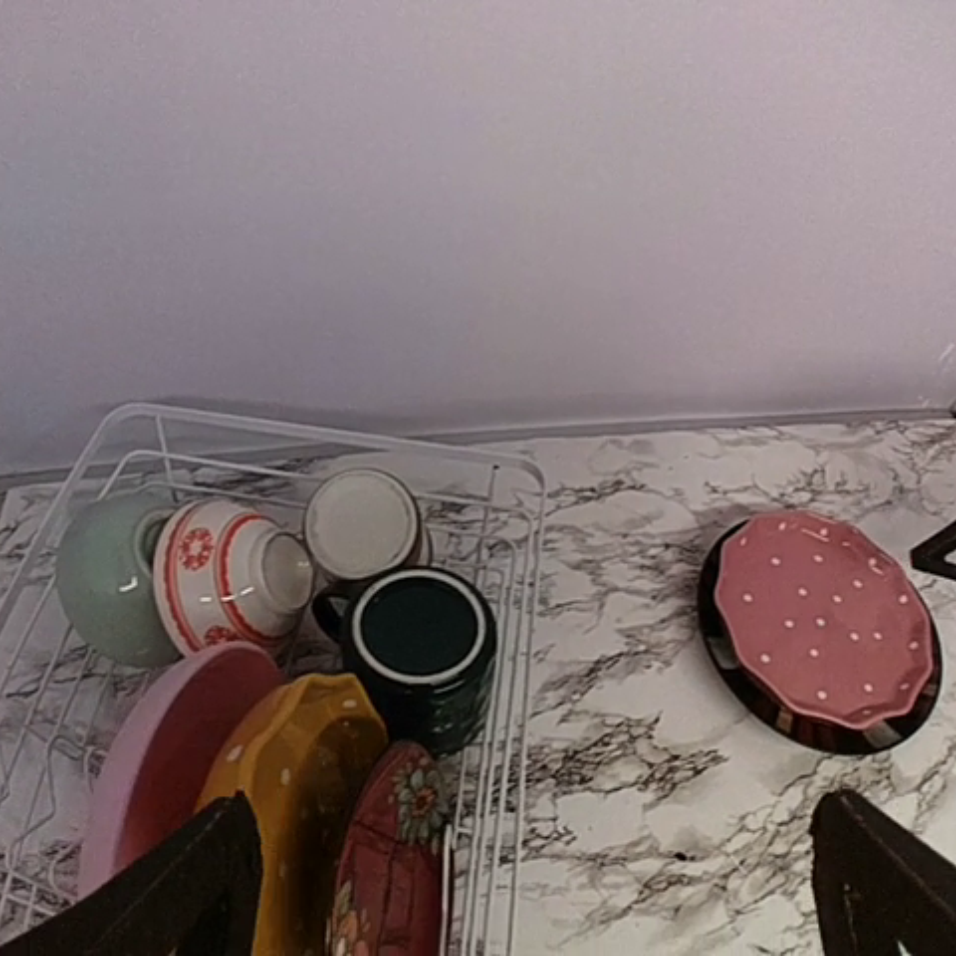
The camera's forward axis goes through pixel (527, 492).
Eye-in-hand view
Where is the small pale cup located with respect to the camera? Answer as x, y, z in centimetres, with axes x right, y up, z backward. (-9.2, -1.7, -37.3)
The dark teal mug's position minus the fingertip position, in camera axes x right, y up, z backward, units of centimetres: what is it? (-5.8, -1.9, -24.3)
